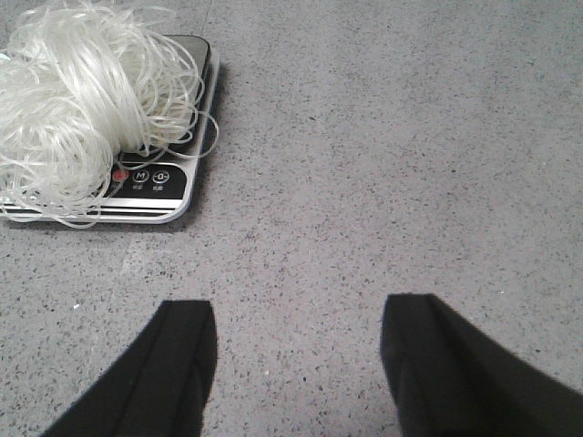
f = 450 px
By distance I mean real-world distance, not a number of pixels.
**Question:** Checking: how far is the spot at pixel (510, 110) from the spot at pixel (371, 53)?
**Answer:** Roughly 14.6 cm.

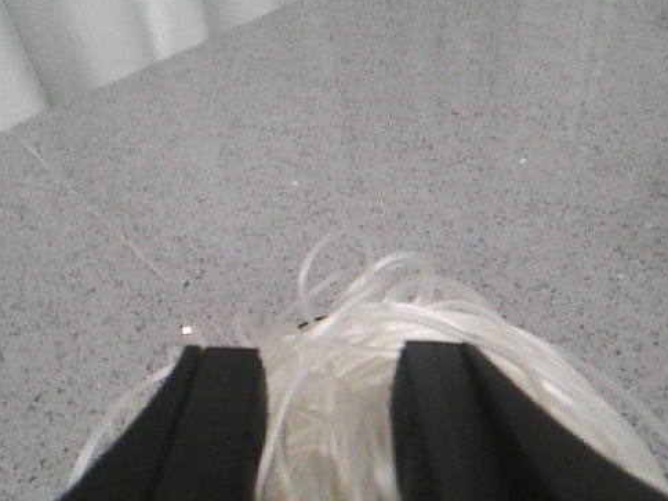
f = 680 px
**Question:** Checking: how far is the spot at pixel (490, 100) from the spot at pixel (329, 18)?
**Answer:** Roughly 17.3 cm.

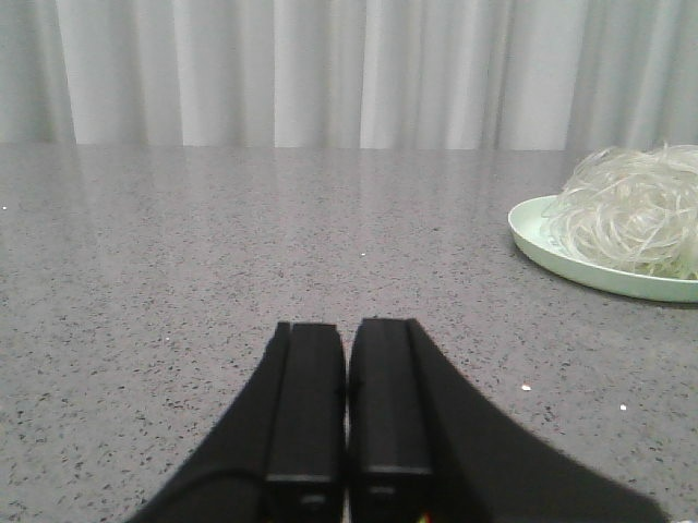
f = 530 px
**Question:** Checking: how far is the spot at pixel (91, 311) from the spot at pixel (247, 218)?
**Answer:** Roughly 18.6 cm.

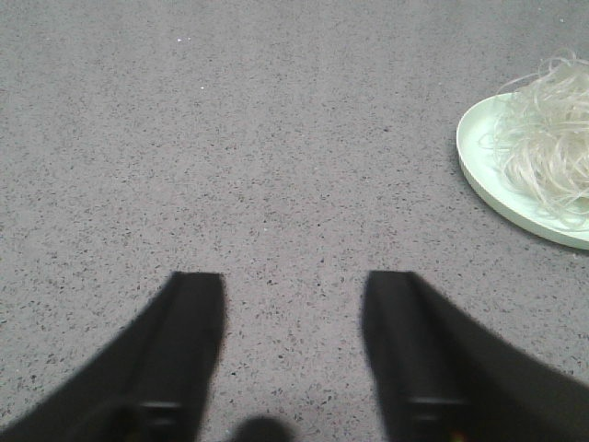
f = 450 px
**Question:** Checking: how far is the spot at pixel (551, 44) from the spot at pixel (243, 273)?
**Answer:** Roughly 48.0 cm.

